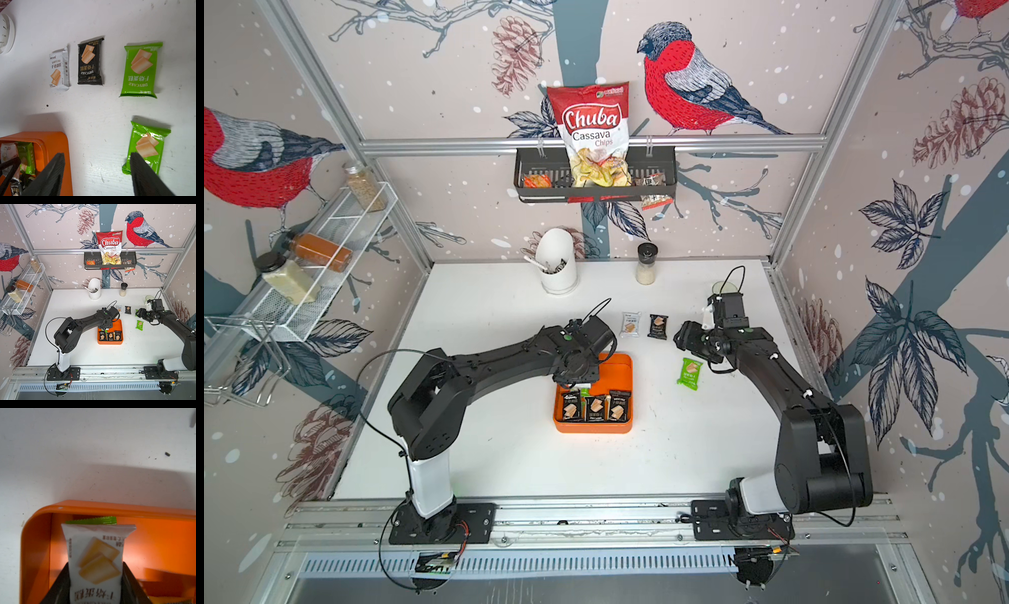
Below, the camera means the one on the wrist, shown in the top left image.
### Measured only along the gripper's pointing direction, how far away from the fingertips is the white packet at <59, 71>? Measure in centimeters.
around 17.2 centimeters

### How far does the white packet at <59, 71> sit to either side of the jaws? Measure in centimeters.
left: 8.0 centimeters

